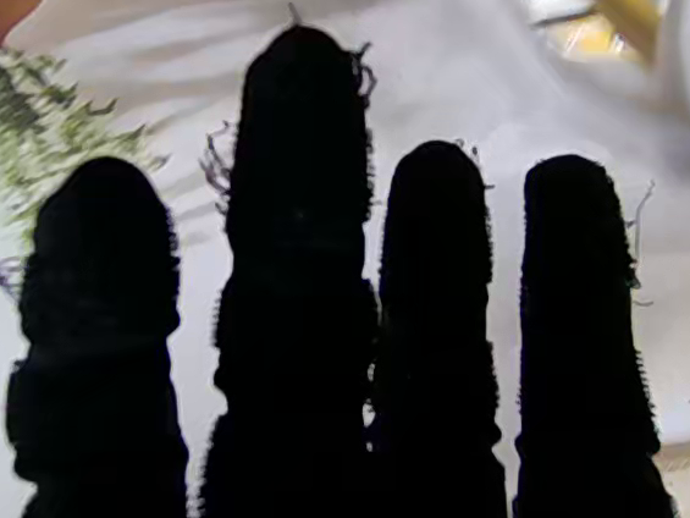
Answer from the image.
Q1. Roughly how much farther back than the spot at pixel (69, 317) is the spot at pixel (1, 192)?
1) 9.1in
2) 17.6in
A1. 1)

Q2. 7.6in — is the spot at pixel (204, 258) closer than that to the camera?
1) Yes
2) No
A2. 2)

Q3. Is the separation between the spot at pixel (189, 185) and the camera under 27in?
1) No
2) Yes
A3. 2)

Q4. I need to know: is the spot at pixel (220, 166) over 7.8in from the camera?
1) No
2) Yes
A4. 2)

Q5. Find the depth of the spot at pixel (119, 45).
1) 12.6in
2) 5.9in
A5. 1)

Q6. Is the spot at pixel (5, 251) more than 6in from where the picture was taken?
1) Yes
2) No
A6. 1)

